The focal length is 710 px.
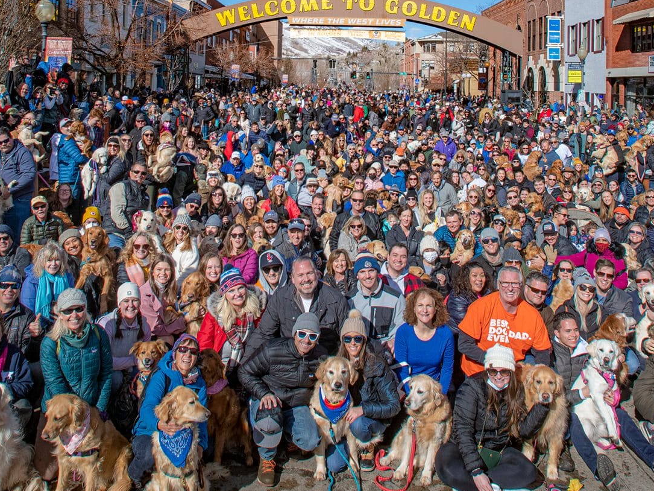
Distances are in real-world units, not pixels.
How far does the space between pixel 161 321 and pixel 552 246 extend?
4.59m

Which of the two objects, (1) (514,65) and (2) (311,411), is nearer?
(2) (311,411)

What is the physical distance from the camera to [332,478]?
5073 millimetres

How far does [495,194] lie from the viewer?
413 inches

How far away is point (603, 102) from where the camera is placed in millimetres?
32717

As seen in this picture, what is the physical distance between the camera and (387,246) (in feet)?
26.1

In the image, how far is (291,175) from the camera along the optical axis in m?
11.5

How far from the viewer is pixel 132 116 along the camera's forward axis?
15.0 metres

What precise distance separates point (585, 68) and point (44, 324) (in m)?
36.9

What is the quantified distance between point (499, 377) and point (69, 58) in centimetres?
1193

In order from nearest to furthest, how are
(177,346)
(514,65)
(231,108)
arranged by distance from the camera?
(177,346), (231,108), (514,65)

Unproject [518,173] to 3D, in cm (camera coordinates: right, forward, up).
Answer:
(313, 1128, 117)

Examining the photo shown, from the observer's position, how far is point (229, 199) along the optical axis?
994 centimetres

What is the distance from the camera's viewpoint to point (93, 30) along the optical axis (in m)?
30.4

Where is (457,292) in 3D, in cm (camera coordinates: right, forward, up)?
(121, 647, -43)

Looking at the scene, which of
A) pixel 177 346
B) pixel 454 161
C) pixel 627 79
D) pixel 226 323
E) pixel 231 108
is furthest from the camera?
pixel 627 79

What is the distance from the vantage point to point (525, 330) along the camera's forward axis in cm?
532

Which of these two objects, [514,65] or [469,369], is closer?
[469,369]

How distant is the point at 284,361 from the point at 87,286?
6.59 ft

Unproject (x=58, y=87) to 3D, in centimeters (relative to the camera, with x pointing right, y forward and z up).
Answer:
(-500, 1348, 296)

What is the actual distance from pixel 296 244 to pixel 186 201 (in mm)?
2432

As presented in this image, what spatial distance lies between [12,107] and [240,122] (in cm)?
539

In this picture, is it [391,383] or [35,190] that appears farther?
[35,190]
